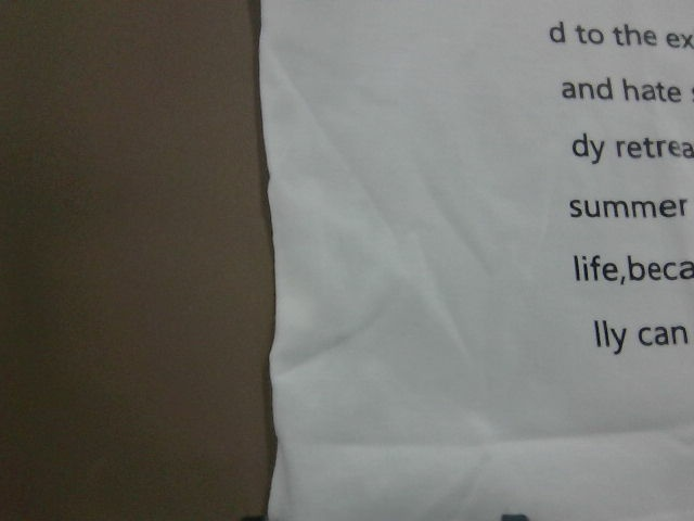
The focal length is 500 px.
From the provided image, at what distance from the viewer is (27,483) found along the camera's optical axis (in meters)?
0.142

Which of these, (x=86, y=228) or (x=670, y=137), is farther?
(x=670, y=137)

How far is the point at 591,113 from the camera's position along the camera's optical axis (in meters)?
0.181

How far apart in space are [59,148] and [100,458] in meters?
0.096

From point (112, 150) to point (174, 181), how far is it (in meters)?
0.022

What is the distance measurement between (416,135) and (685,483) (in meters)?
0.144

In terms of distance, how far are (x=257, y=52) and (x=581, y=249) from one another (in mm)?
129

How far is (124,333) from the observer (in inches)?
5.99

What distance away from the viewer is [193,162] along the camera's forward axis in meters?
0.163

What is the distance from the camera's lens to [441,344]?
0.161m

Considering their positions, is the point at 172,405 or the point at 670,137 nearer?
the point at 172,405

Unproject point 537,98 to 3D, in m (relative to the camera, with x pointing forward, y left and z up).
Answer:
(0.179, -0.067, 0.059)

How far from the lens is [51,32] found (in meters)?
0.165

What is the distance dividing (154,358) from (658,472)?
16.3 centimetres

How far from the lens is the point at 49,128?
0.524ft

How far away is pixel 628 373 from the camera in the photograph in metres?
0.166

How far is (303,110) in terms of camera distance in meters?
0.169

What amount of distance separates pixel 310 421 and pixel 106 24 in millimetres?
146

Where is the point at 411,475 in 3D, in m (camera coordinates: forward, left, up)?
(0.153, -0.019, -0.064)

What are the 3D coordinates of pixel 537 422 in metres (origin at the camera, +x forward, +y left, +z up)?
(0.160, -0.060, -0.051)

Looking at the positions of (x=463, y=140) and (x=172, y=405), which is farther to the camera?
(x=463, y=140)
